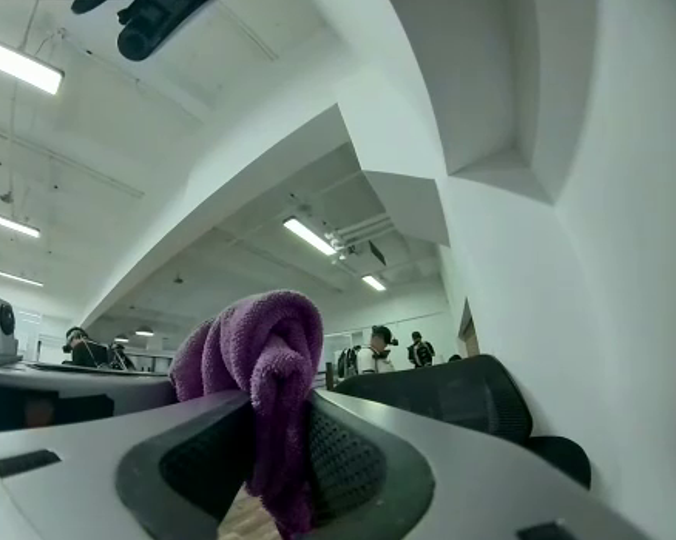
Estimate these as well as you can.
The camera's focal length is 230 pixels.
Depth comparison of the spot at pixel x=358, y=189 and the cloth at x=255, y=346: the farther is the spot at pixel x=358, y=189.
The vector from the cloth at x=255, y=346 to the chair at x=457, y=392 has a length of 0.40 metres.
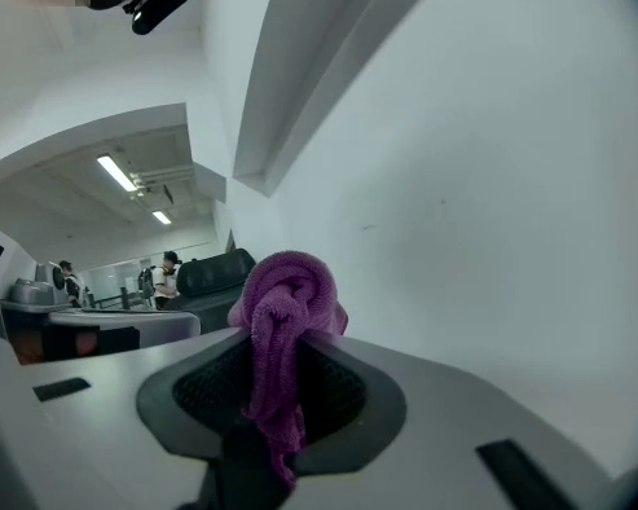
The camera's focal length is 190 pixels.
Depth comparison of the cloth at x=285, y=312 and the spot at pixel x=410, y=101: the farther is the spot at pixel x=410, y=101.
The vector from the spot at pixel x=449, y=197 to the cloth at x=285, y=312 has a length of 0.30 metres.
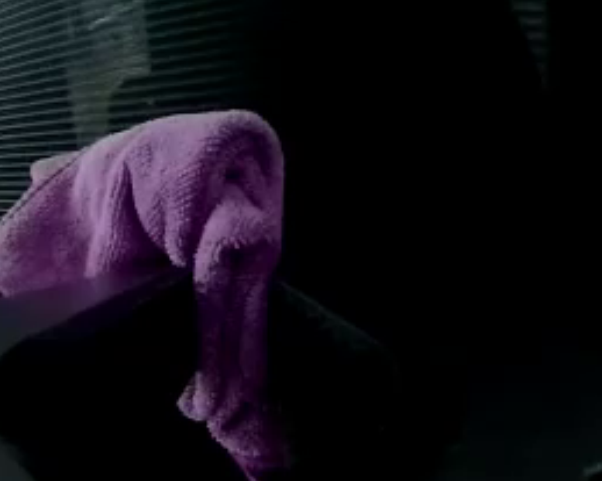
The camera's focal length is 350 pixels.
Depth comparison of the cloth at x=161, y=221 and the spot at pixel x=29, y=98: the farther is the spot at pixel x=29, y=98.
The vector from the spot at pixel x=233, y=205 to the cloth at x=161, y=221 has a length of 0.02 metres.
